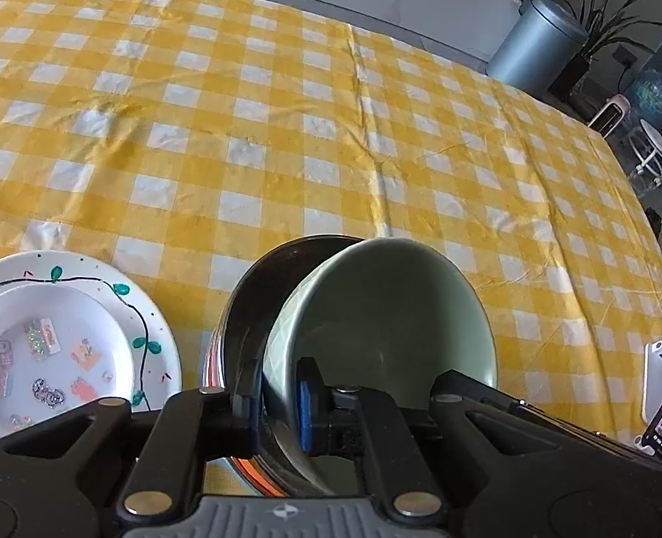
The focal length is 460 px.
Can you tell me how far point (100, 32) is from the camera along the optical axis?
13.68 inches

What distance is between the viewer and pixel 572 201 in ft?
1.626

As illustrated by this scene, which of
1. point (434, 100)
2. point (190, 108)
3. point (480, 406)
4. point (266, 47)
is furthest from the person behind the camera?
point (434, 100)

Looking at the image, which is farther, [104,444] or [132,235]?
[132,235]

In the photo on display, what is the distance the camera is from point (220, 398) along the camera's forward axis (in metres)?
0.104

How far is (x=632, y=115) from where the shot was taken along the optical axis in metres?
1.796

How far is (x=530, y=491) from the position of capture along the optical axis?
0.202 feet

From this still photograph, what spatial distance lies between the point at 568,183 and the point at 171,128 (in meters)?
0.464

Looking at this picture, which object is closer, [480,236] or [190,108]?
[190,108]

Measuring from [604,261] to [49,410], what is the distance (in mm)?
533

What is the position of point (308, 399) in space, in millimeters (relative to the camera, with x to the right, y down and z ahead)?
(-5, 33, 113)

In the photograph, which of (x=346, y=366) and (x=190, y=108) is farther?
(x=190, y=108)

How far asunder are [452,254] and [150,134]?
0.250 meters

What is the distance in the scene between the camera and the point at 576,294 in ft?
1.307

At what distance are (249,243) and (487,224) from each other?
0.737ft

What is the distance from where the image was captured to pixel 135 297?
0.224m

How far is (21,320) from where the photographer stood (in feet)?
0.631

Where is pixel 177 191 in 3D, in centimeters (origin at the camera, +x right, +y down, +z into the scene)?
(-10.1, -5.2, 29.1)

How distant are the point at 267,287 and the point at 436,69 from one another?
0.468 m

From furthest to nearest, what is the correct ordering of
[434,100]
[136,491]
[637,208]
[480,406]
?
1. [637,208]
2. [434,100]
3. [480,406]
4. [136,491]

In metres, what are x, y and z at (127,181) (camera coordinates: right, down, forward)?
(-0.134, -0.058, 0.280)

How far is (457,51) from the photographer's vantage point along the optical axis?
1.518 metres

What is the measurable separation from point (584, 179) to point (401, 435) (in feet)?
1.931
